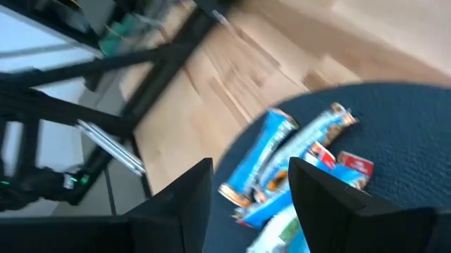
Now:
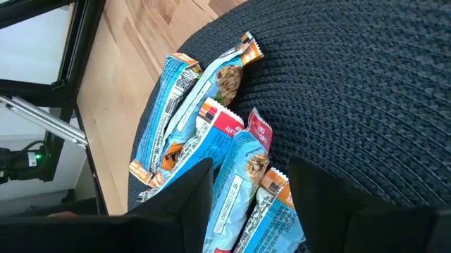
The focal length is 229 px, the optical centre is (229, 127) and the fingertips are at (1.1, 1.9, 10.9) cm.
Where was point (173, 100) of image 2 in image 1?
[276, 140]
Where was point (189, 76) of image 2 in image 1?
[287, 126]
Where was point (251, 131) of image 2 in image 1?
[347, 165]
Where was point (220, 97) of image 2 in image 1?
[323, 142]
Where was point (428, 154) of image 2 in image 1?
out of view
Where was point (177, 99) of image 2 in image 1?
[278, 140]
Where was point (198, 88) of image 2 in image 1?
[307, 134]
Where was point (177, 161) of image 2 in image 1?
[283, 184]
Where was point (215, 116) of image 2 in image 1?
[320, 154]
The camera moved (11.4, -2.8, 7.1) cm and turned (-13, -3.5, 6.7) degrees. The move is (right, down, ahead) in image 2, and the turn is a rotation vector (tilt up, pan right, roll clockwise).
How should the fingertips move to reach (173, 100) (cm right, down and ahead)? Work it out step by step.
Same point in image 1: (276, 140)
Lens distortion: small
Without the rotation = (276, 140) rotated by (13, 3.5, -6.7) degrees = (290, 81)
Parallax in x = 290 − 173 = 117 px
Pixels from centre = 290 − 229 = 61 px
Depth = (focal length × move right − pixels from centre × move ahead) / parallax = (229 × 11.4 − 61 × 7.1) / 117 = (2610.6 − 433.1) / 117 = 2177.5 / 117 = 18.6 cm
Right of the camera = (x − centre x) × depth / focal length = (173 − 229) × 18.6 / 229 = -4.5 cm
Down from the camera = (y − centre y) × depth / focal length = (100 − 127) × 18.6 / 229 = -2.2 cm
Offset = (right, down, depth) − fingertips = (-4.5, -2.2, 18.6) − (1.1, 1.9, 10.9) = (-5.6, -4.1, 7.7) cm
Between the fingers? no
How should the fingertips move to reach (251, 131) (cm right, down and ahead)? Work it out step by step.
Same point in image 1: (347, 165)
Lens distortion: small
Without the rotation = (347, 165) rotated by (13, 3.5, -6.7) degrees = (365, 98)
Parallax in x = 365 − 251 = 114 px
Pixels from centre = 365 − 229 = 136 px
Depth = (focal length × move right − pixels from centre × move ahead) / parallax = (229 × 11.4 − 136 × 7.1) / 114 = (2610.6 − 965.6) / 114 = 1645 / 114 = 14.4 cm
Right of the camera = (x − centre x) × depth / focal length = (251 − 229) × 14.4 / 229 = 1.4 cm
Down from the camera = (y − centre y) × depth / focal length = (131 − 127) × 14.4 / 229 = 0.3 cm
Offset = (right, down, depth) − fingertips = (1.4, 0.3, 14.4) − (1.1, 1.9, 10.9) = (0.3, -1.6, 3.5) cm
Between the fingers? no
